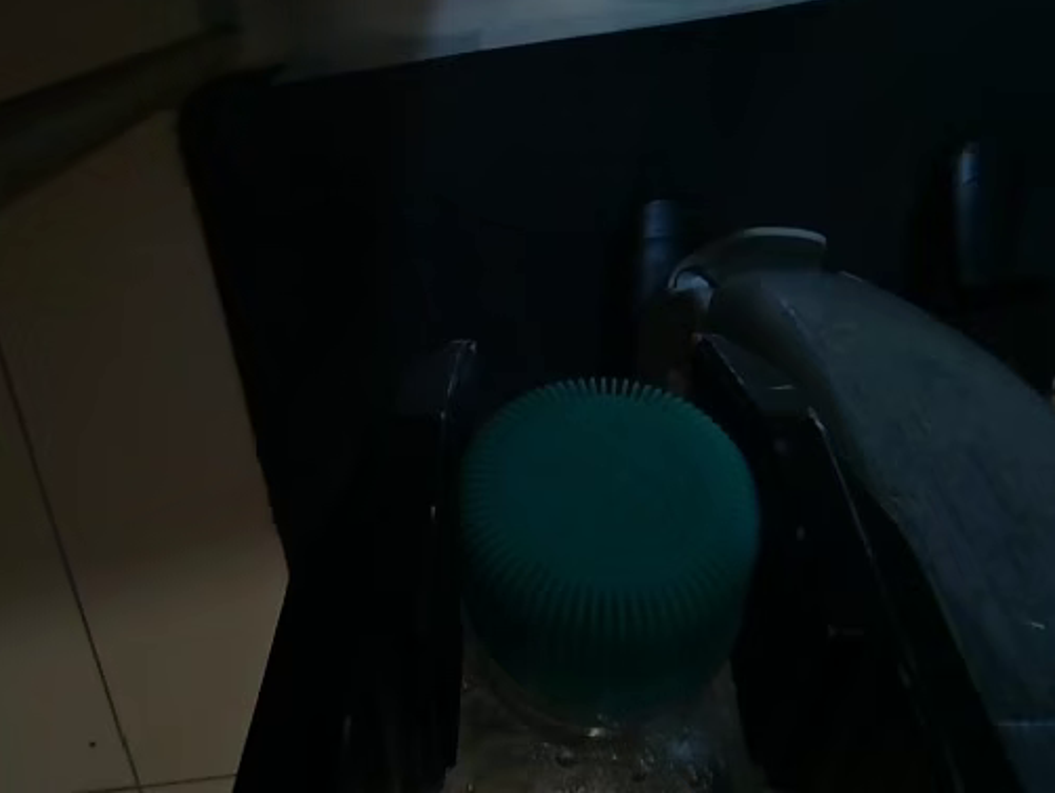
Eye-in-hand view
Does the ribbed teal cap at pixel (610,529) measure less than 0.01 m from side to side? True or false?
False
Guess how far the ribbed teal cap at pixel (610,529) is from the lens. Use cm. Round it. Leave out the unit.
7
